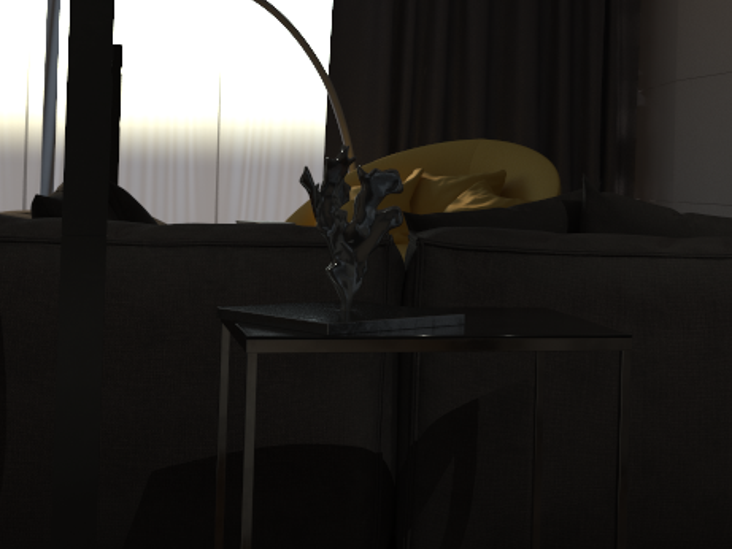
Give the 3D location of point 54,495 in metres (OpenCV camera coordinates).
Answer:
(-0.51, 0.36, 2.40)

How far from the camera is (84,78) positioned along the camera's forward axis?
2353 millimetres

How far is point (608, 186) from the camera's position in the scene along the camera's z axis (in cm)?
885

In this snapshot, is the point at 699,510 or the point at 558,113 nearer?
the point at 699,510

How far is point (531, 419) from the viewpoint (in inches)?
107

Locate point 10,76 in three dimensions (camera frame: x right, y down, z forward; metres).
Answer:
(-2.02, -1.14, 8.14)

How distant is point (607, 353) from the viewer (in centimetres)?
273

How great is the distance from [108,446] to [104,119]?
0.67 meters

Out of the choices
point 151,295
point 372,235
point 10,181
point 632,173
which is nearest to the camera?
point 372,235

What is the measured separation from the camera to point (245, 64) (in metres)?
8.51

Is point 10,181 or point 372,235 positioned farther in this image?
point 10,181

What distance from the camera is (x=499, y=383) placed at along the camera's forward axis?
273cm

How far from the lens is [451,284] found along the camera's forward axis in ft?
9.00

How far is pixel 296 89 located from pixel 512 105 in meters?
1.34

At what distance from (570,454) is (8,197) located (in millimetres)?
6057

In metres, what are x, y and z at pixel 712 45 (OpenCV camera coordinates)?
(1.86, -1.23, 7.33)

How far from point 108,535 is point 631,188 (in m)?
6.66

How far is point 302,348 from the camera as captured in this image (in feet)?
6.85

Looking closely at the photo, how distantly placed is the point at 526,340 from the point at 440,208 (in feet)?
15.3

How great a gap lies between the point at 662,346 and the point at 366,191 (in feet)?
2.52

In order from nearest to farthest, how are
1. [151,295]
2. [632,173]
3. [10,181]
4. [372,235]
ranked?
1. [372,235]
2. [151,295]
3. [10,181]
4. [632,173]

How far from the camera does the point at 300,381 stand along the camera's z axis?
2.73 meters
